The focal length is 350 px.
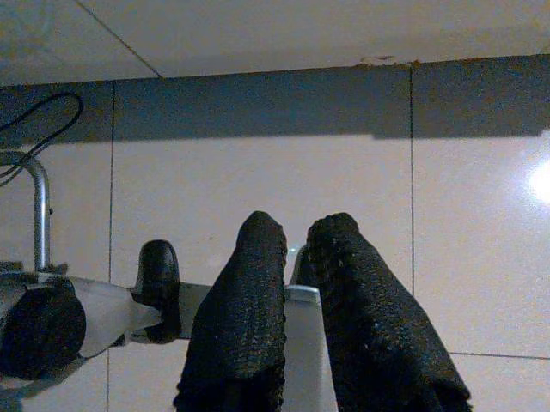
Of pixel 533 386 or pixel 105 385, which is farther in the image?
pixel 105 385

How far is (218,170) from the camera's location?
0.677m

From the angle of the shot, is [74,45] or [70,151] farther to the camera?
[70,151]

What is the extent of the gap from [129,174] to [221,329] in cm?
70.3

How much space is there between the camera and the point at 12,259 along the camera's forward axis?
27.81 inches

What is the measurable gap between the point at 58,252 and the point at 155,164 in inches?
10.63

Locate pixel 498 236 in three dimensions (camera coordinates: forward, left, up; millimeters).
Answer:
(602, -391, -61)

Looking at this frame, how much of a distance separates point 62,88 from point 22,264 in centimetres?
37.1

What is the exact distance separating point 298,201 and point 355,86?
0.238 m

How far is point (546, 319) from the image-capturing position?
1.925 ft

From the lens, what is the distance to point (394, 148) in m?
0.628

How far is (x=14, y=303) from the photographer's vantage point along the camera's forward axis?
331 mm

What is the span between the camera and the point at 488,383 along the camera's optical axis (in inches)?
23.20

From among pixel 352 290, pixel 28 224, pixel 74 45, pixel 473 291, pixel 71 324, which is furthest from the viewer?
pixel 28 224

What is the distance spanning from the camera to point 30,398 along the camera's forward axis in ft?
2.280

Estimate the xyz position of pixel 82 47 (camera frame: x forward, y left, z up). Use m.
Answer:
(0.528, 0.299, 0.238)

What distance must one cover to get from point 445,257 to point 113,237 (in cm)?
63.3

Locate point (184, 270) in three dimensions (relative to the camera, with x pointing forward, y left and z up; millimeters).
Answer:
(671, 178, -135)

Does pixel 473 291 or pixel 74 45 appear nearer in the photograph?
pixel 74 45

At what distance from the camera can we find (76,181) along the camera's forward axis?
28.07 inches

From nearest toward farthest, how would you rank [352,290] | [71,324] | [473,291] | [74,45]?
[352,290] < [71,324] < [74,45] < [473,291]

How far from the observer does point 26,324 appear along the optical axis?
31.8 centimetres

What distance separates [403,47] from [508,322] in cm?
49.6
